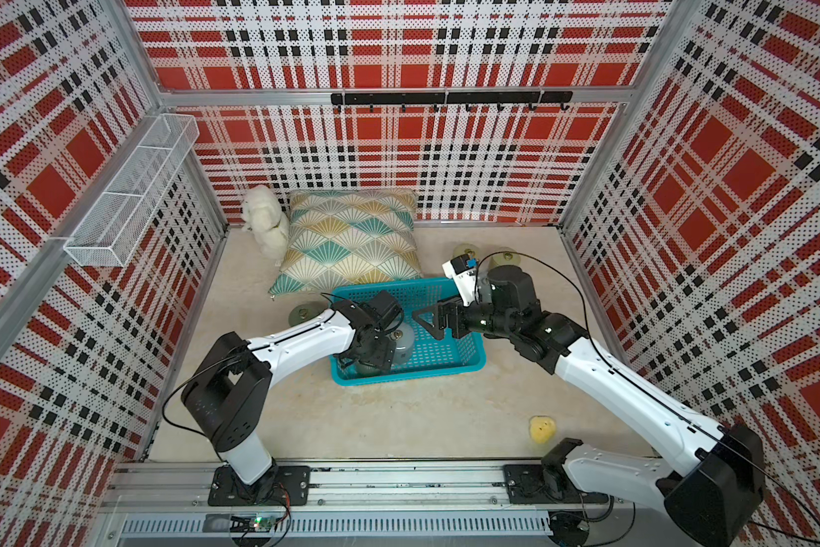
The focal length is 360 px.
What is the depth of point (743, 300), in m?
0.671
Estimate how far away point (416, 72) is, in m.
0.890
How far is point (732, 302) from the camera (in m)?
0.693
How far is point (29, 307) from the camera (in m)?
0.557
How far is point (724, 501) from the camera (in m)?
0.378
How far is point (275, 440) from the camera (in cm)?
82.3
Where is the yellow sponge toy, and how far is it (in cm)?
(541, 428), 80.1 cm
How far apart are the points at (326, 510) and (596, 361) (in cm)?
59.4
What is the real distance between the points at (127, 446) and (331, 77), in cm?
97.9
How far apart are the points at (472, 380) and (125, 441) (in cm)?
80.6
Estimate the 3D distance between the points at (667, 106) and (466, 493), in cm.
97.2
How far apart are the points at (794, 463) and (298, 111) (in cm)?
121.3
